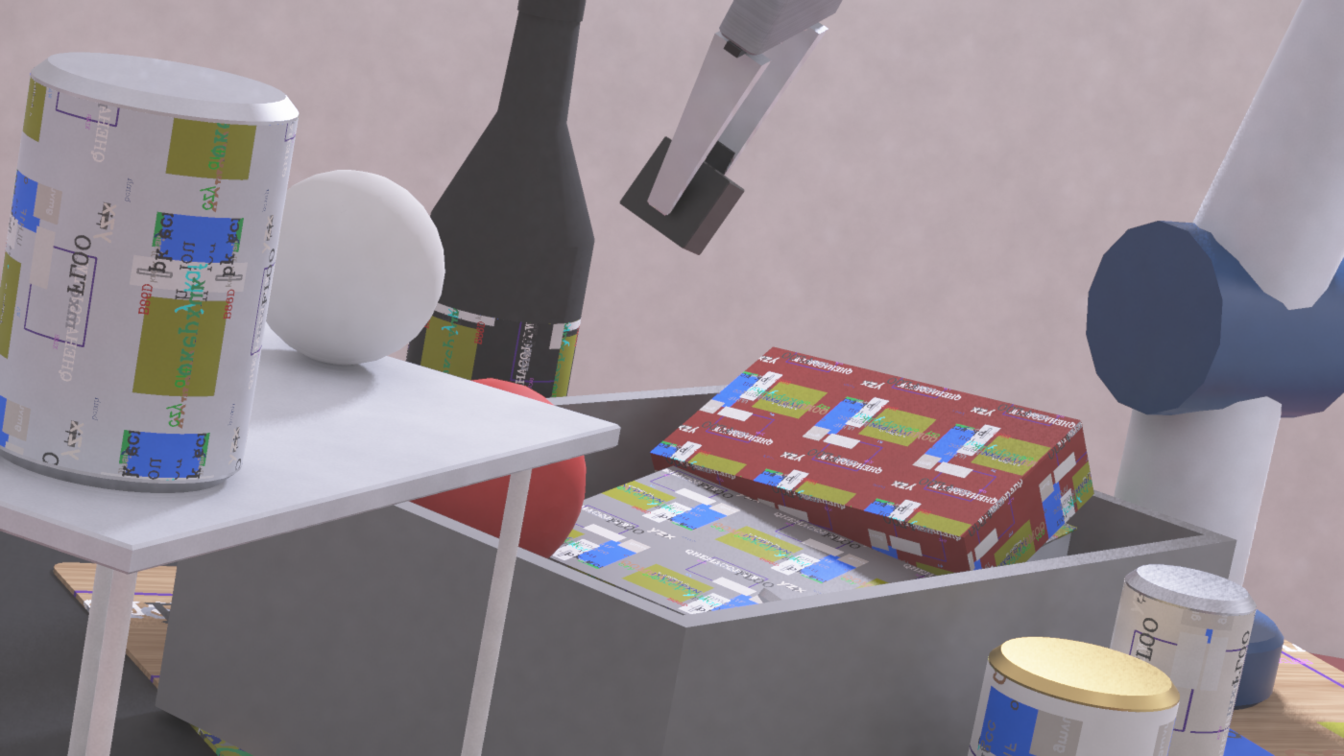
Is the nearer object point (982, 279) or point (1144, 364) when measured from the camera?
point (1144, 364)

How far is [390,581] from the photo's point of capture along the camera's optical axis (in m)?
1.286

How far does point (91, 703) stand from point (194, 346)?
30.9 centimetres

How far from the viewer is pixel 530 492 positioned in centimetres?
133.2

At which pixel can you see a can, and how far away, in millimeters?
(139,270), 907 millimeters

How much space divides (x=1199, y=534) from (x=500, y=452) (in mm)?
524

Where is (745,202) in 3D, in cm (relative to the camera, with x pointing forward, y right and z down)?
(423.8, 9.2, -22.0)

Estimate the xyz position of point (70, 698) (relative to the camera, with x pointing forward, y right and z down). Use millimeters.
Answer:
(1373, -245, 131)

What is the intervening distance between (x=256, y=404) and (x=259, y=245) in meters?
0.132

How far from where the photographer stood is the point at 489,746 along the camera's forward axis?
1.257 meters

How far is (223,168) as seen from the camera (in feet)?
2.979

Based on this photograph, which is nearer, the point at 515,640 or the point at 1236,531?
the point at 515,640

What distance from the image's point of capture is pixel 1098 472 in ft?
14.168

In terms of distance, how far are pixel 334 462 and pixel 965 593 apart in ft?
1.307

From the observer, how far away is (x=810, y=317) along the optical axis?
4270mm

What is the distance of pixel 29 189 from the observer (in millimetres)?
917

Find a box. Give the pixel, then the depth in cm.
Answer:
(889, 460), 146.1 cm

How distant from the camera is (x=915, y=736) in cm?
132.8

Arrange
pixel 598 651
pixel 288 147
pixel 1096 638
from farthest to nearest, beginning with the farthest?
pixel 1096 638
pixel 598 651
pixel 288 147
